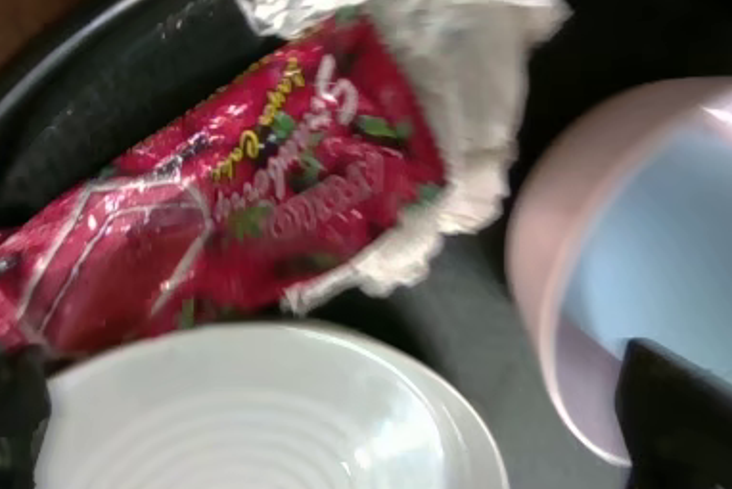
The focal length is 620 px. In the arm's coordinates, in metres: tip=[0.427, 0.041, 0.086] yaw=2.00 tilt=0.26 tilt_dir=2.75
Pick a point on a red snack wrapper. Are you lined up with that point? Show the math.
Red snack wrapper: at (255, 192)
Spot straight below the gripper: (284, 215)
Error right in the picture ≈ -0.006 m
Error up in the picture ≈ 0.005 m
Picture right, in the arm's axes = (cos(yaw), sin(yaw)) = (cos(2.00), sin(2.00)) = (-0.416, 0.909)
Picture up, in the arm's axes = (-sin(yaw), cos(yaw)) = (-0.909, -0.416)
Move = error right * picture right + error up * picture up = -0.006 * (-0.416, 0.909) + 0.005 * (-0.909, -0.416) = (-0.002, -0.008) m
Target = tip + move = (0.427, 0.041) + (-0.002, -0.008) = (0.425, 0.033) m
Length of the move = sqrt((-0.002)^2 + (-0.008)^2) = 0.008 m
Lined up (within 0.02 m)? 0.008 < 0.02, so yes
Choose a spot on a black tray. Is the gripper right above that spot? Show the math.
Black tray: at (694, 6)
Spot straight below the gripper: (284, 215)
Error right in the picture ≈ 0.127 m
Error up in the picture ≈ 0.052 m
Picture right, in the arm's axes = (cos(yaw), sin(yaw)) = (cos(2.00), sin(2.00)) = (-0.416, 0.909)
Picture up, in the arm's axes = (-sin(yaw), cos(yaw)) = (-0.909, -0.416)
Move = error right * picture right + error up * picture up = 0.127 * (-0.416, 0.909) + 0.052 * (-0.909, -0.416) = (-0.100, 0.094) m
Target = tip + move = (0.427, 0.041) + (-0.100, 0.094) = (0.327, 0.135) m
Length of the move = sqrt((-0.100)^2 + 0.094^2) = 0.137 m
Lined up (within 0.02 m)? 0.137 >= 0.02, so no
